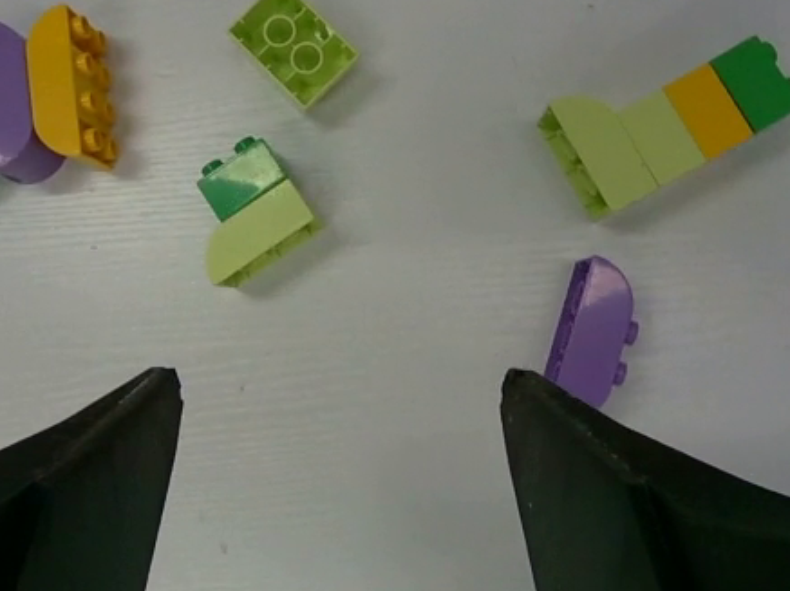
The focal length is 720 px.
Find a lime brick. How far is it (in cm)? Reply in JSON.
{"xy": [293, 40], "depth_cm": 28.5}
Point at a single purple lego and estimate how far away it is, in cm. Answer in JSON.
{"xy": [597, 328], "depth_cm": 25.5}
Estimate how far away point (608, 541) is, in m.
0.088
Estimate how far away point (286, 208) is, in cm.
27.0
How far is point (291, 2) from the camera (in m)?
0.289
